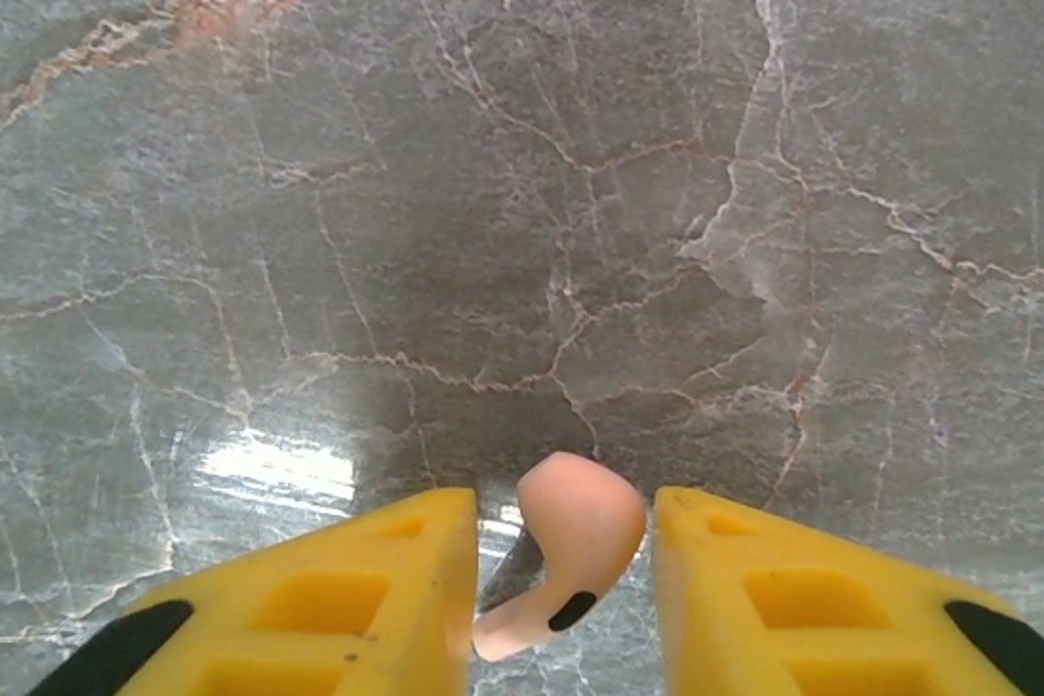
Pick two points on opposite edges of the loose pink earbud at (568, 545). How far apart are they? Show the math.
Real size ≈ 2.4 cm
Edges: (538, 644), (595, 462)
Size in the image = √((595 - 538)² + (644 - 462)²) = 191 px
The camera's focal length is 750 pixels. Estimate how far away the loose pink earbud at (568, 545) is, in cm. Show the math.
Distance = focal length · real size / size in the image = 750 · 2.4 / 191 = 9.4 cm
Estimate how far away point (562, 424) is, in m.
0.097
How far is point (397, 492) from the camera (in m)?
0.099
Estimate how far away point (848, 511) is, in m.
0.100
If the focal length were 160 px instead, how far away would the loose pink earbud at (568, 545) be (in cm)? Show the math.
Distance = focal length · real size / size in the image = 160 · 2.4 / 191 = 2.0 cm
